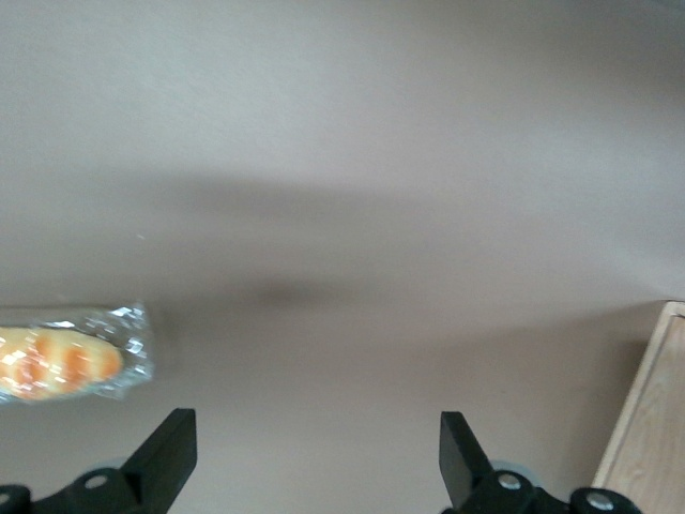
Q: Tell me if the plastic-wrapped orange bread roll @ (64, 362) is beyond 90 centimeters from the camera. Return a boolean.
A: false
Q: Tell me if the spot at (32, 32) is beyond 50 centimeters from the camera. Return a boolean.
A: false
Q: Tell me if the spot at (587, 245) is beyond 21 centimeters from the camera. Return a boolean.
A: true
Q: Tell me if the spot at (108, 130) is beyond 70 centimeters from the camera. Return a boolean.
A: false
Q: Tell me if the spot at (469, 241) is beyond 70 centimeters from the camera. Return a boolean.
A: false
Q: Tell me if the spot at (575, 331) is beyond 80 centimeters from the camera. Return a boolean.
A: false
